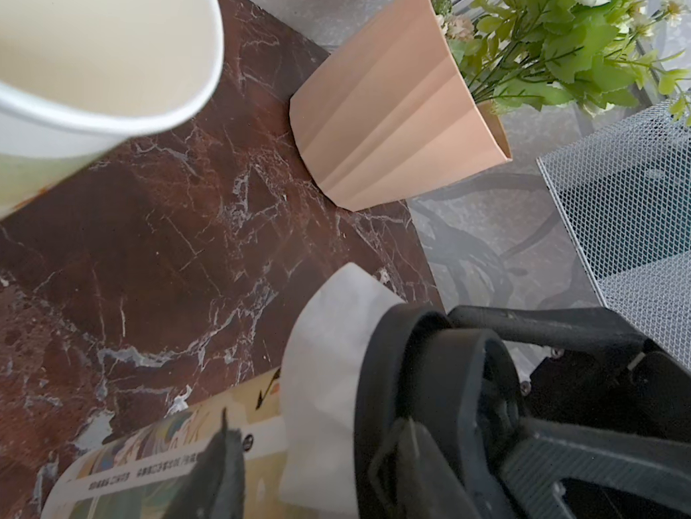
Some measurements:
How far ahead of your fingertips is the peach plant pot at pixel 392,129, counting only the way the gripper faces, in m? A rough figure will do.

0.34 m

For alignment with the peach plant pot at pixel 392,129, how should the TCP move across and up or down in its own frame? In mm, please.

Right by 71 mm / down by 46 mm

